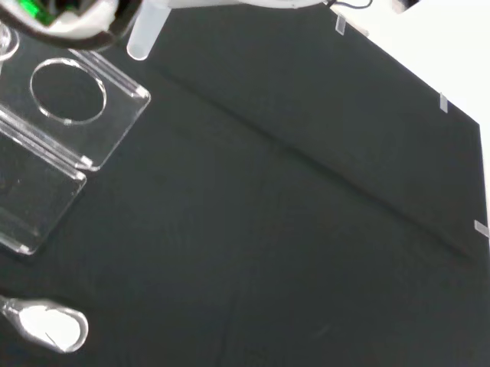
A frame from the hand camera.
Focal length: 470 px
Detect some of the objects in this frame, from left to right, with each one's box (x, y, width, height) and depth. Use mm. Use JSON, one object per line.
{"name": "metal spoon", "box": [0, 296, 89, 57], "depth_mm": 397}
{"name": "clear acrylic rack", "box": [0, 24, 151, 231], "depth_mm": 491}

